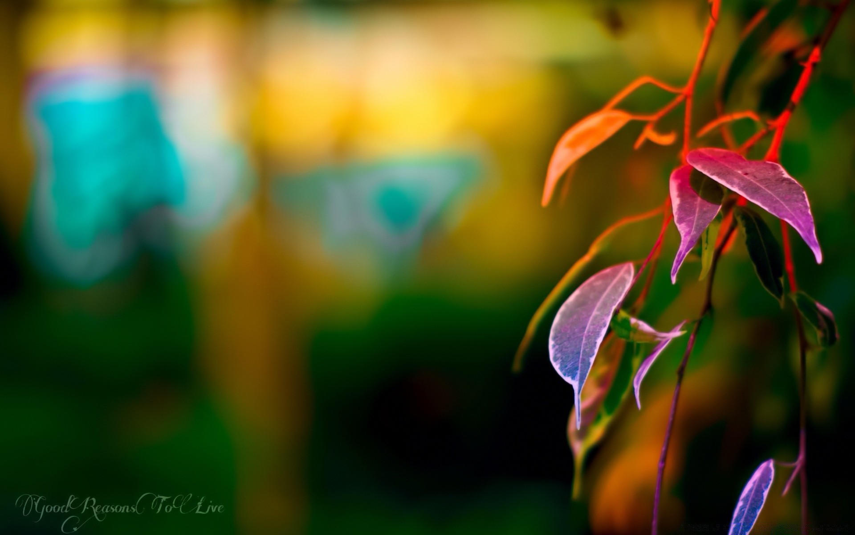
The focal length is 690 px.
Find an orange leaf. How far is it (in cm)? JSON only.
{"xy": [581, 144], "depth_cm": 35.2}
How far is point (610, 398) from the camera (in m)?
0.36
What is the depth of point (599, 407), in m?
0.37
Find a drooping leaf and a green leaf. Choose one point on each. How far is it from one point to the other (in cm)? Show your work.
Drooping leaf: at (587, 325), depth ≈ 28.1 cm
Green leaf: at (763, 250), depth ≈ 28.1 cm
Gap across the image ≈ 7.8 cm
Depth gap = 28.1 - 28.1 = 0.0 cm
Straight-line distance = √(gap across the image² + depth gap²) = √(7.8² + 0.0²) = 7.8 cm
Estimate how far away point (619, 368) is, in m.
0.36
